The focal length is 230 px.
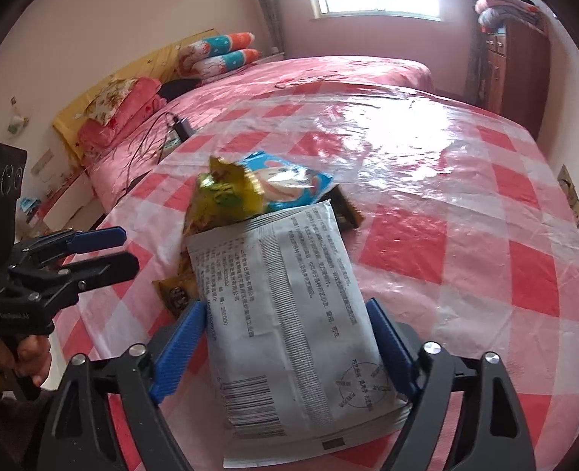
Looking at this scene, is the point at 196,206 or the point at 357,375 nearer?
the point at 357,375

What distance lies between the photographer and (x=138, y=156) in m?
0.772

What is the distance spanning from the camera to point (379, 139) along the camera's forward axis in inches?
9.18

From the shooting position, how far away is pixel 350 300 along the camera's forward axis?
0.099 meters

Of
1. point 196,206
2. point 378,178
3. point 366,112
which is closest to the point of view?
point 196,206

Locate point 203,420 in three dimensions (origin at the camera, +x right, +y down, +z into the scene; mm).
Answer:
(-49, 106, 96)

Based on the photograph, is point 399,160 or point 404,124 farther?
point 404,124

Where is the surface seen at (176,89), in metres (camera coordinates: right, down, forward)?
(-0.944, -1.236, 1.507)

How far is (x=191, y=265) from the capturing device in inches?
6.10

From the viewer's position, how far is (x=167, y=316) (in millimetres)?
147

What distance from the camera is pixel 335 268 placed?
0.110 metres

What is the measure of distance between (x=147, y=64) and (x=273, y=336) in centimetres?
249.8

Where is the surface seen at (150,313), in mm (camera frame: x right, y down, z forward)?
(-110, 61, 152)

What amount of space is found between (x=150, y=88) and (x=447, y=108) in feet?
6.052

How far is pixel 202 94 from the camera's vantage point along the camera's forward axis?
1.247 meters

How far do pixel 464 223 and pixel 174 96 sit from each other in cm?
208.7

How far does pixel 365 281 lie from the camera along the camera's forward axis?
134 mm

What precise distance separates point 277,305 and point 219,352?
0.036 meters

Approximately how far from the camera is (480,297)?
0.340 ft

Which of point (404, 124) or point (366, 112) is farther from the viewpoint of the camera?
point (366, 112)

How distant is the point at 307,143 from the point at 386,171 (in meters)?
0.104

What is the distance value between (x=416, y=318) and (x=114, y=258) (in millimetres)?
176

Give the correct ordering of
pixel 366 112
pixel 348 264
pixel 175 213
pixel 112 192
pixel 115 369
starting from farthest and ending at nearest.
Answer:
pixel 112 192, pixel 366 112, pixel 175 213, pixel 348 264, pixel 115 369
